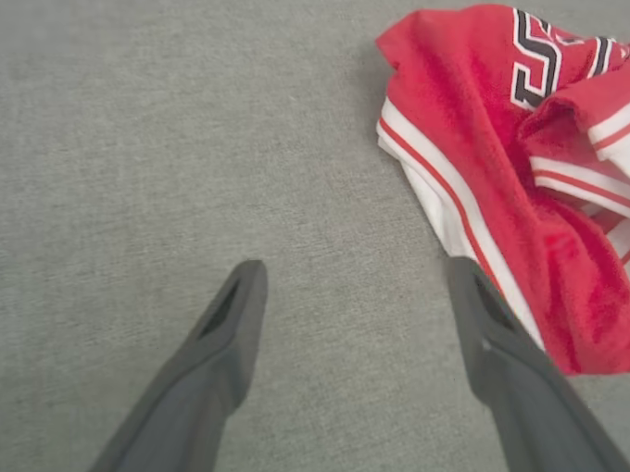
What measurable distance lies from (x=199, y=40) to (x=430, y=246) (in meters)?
0.175

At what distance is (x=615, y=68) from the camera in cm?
19.3

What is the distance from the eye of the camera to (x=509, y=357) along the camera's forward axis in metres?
0.072

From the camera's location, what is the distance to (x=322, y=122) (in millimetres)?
245

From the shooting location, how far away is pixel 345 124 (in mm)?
246

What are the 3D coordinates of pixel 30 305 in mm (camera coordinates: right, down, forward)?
(-116, 28, 200)

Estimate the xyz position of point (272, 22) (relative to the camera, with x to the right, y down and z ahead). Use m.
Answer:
(-0.026, -0.131, 0.272)

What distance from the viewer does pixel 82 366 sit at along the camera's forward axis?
0.195 metres

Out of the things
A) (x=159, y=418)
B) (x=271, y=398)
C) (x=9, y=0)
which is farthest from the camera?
(x=9, y=0)

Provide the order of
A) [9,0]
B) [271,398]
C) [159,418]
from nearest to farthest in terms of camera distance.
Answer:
[159,418], [271,398], [9,0]

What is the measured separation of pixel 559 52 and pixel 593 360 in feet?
0.471

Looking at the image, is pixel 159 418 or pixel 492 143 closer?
pixel 159 418

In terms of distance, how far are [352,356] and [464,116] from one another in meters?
0.124

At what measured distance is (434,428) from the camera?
0.671ft

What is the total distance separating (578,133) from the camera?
0.647 ft

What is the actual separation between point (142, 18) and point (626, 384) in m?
0.334

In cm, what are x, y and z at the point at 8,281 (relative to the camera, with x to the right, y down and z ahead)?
(-12.7, 1.9, 20.2)

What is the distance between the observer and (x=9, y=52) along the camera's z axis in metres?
0.245

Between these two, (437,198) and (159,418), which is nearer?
(159,418)

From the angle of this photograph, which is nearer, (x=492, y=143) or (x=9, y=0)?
(x=492, y=143)

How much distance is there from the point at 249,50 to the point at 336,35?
0.181ft

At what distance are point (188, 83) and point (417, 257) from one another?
15.2cm

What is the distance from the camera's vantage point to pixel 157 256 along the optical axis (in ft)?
0.691
